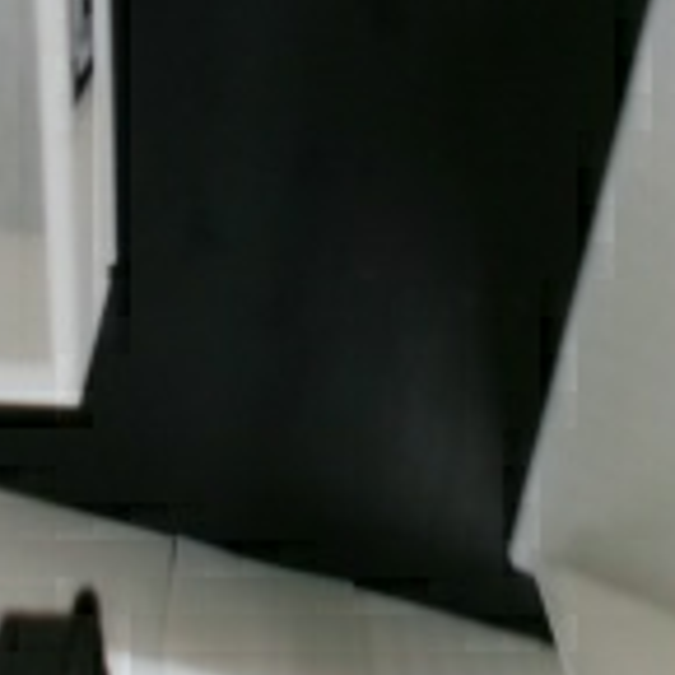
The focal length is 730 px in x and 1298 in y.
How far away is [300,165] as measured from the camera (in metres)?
0.184

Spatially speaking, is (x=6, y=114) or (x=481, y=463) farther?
(x=481, y=463)

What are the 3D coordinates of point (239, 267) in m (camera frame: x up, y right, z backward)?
(0.010, -0.025, -0.189)

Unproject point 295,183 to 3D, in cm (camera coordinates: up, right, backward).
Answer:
(2.2, -1.1, -18.5)

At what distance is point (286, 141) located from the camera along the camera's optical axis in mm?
182

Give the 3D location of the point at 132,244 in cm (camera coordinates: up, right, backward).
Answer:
(1.3, -5.1, -18.4)

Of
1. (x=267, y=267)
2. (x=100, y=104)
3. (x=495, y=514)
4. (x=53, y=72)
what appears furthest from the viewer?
(x=495, y=514)

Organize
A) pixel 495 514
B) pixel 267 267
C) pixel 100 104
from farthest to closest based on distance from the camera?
1. pixel 495 514
2. pixel 267 267
3. pixel 100 104

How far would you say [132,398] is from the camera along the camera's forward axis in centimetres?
19.4

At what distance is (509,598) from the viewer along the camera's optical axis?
0.222m

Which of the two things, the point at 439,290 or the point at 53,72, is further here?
the point at 439,290

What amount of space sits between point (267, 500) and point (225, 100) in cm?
6.5

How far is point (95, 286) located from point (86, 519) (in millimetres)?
53

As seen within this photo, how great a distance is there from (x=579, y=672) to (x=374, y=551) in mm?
58

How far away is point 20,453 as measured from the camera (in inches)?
7.67

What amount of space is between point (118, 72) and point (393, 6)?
66mm

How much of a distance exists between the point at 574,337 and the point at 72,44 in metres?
0.137

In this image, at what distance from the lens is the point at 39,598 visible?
0.183 metres

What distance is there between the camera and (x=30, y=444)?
19.4 cm

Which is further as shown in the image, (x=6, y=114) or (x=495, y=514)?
(x=495, y=514)

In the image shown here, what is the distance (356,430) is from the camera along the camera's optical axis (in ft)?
0.667

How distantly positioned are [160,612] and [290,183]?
0.225ft

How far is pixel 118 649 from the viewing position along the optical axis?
179mm
